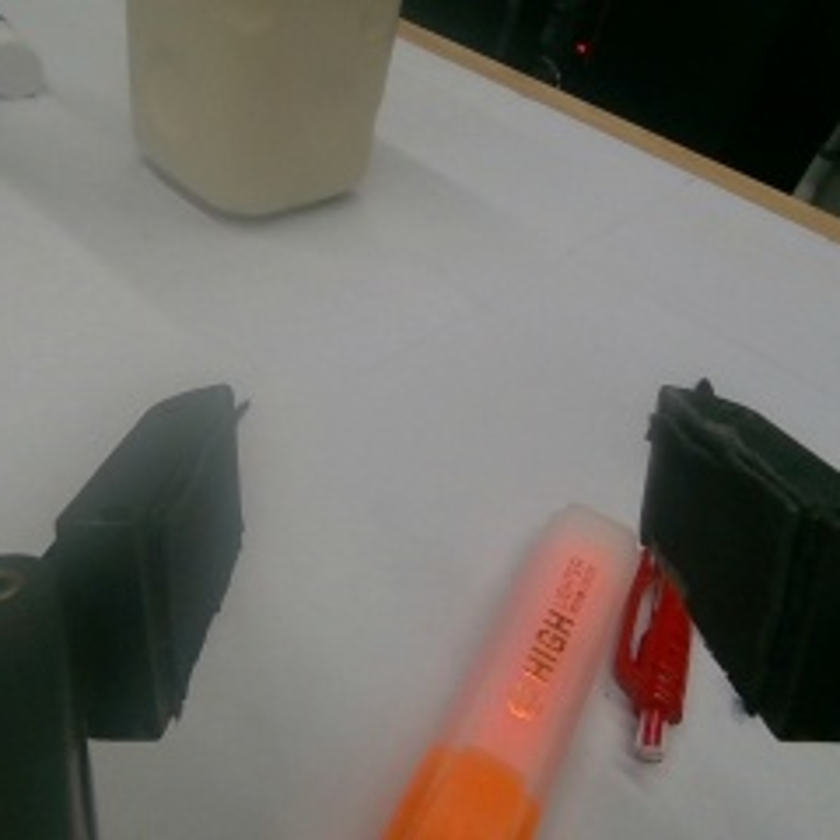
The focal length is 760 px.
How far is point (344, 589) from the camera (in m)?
0.18
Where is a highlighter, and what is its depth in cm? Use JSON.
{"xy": [484, 775], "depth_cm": 14.1}
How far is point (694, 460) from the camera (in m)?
0.09
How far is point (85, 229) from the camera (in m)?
0.28
